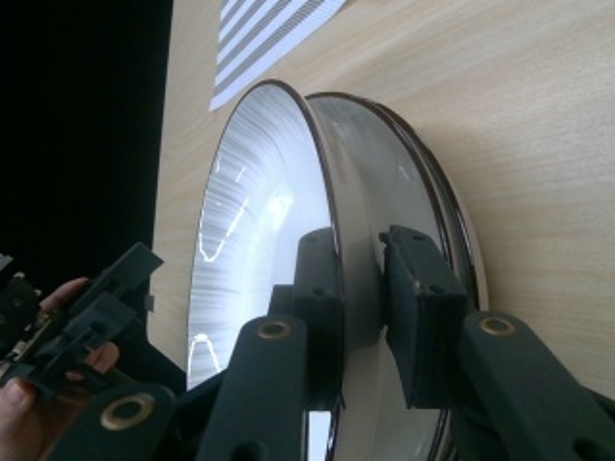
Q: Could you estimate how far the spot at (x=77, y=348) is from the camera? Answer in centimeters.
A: 26.2 cm
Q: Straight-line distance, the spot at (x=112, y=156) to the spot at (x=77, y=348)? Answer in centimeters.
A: 74.2 cm
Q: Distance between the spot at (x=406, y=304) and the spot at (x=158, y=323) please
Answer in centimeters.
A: 51.9 cm
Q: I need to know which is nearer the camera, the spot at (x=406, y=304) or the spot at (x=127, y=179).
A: the spot at (x=406, y=304)
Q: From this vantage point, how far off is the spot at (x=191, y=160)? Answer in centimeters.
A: 46.6 cm
